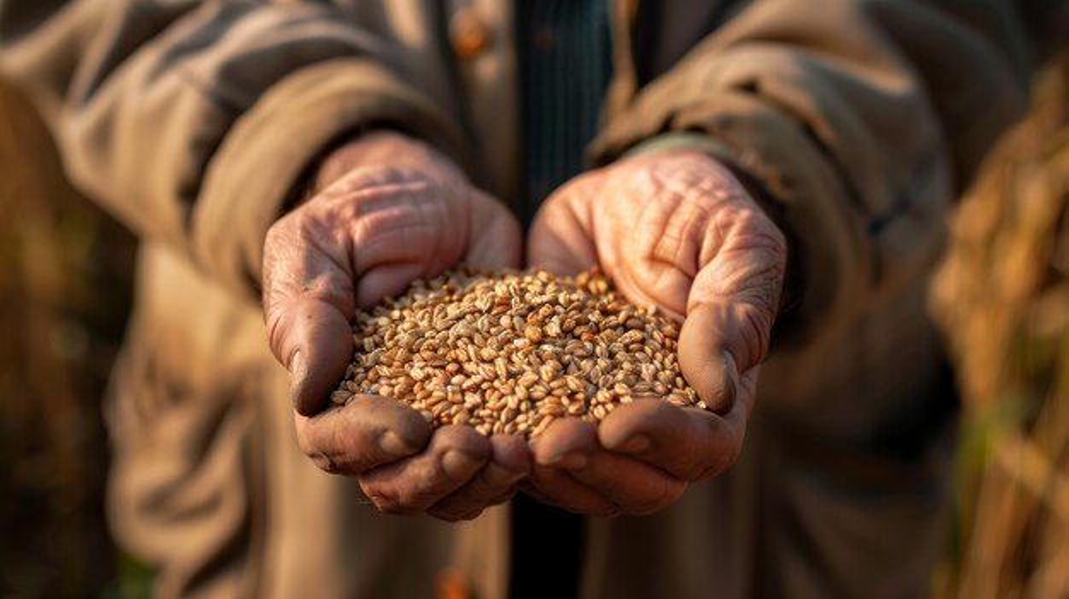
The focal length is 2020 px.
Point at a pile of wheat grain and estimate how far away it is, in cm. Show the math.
Position in the image: (513, 352)
Endpoints: (356, 352), (673, 352)
Apparent span = 673 - 356 = 317 px
Real span ≈ 11.5 cm
Distance from the camera = focal length · real span / apparent span = 2020 · 11.5 / 317 = 73.3 cm
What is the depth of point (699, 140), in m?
0.828
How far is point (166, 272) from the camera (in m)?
1.006
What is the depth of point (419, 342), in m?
0.735
